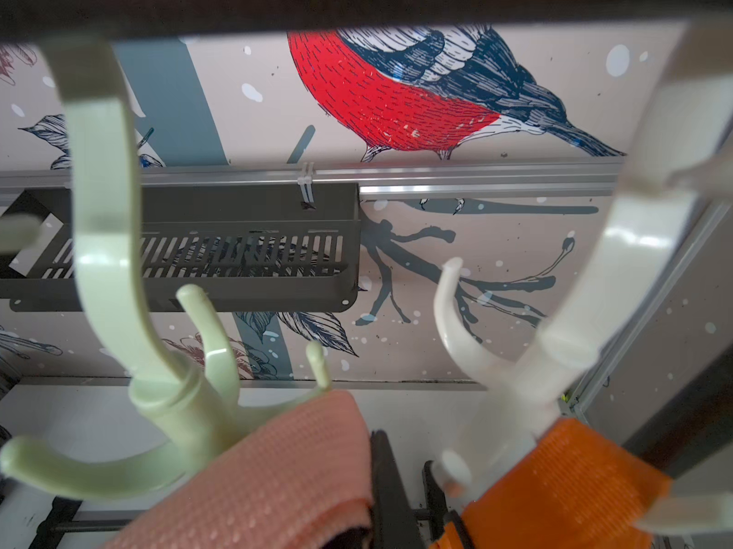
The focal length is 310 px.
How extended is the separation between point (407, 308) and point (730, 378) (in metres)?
0.460

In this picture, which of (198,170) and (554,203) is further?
(554,203)

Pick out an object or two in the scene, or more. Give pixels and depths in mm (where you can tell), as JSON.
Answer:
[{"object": "white hook", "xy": [515, 380], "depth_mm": 93}, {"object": "pale green hook", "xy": [176, 394], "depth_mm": 77}, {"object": "pink strap", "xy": [271, 475]}]

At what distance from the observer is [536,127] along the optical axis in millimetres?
355

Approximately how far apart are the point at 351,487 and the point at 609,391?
0.653 metres

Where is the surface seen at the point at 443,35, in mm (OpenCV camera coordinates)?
(78, -227, 312)

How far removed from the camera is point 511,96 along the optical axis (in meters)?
0.338

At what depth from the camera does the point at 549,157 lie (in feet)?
1.212

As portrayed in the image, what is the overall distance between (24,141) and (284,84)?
1.159ft

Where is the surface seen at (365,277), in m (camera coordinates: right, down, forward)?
(-0.002, 0.005, 0.509)

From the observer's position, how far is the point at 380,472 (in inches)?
2.97

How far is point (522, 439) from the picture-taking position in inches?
3.83

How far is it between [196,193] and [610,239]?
1.302ft

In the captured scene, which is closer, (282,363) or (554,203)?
(554,203)

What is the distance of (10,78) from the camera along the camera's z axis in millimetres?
352

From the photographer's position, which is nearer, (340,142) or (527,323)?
(340,142)

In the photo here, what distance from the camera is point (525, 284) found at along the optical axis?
0.494 metres

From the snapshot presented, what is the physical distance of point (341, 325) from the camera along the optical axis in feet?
1.896
